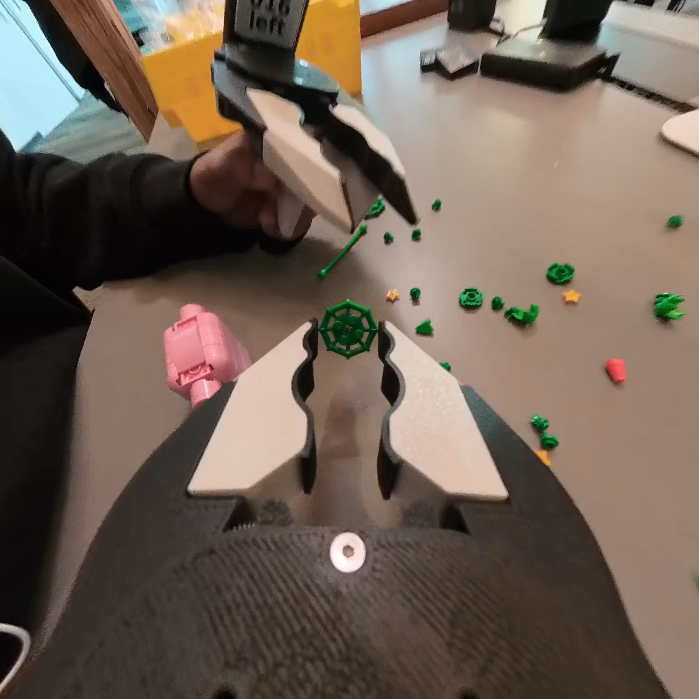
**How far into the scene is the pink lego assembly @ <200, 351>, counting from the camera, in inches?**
6.3 in.

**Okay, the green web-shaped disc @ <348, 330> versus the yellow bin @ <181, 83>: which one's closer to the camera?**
The green web-shaped disc.

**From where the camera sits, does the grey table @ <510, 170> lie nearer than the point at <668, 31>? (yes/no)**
Yes.

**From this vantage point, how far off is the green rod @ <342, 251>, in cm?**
25.3 cm.

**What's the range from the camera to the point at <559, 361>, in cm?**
17.2 cm.

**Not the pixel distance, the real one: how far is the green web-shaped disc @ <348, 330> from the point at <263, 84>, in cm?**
15.1 cm.

